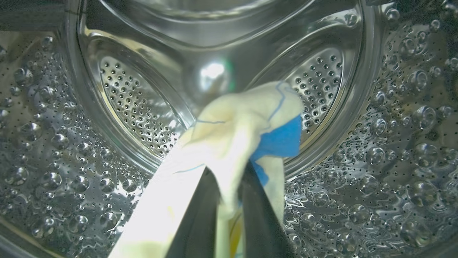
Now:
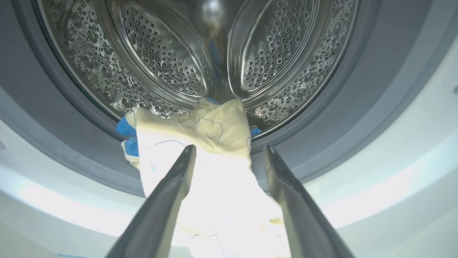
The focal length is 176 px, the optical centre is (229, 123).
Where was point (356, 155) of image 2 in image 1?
out of view
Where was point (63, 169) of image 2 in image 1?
out of view
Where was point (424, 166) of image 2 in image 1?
out of view
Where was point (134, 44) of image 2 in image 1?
[110, 101]
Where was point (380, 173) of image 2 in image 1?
out of view
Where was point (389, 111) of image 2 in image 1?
out of view
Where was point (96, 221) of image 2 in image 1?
out of view
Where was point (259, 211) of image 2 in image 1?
out of view
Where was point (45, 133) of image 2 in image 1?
out of view
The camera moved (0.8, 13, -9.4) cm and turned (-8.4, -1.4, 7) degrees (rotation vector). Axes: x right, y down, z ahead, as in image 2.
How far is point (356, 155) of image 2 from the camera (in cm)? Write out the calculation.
Same point in image 1: out of view, so can't triangulate
Depth ≈ 15.7 cm
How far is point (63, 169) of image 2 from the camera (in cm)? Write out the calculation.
Same point in image 1: out of view, so can't triangulate
Depth ≈ 17.1 cm
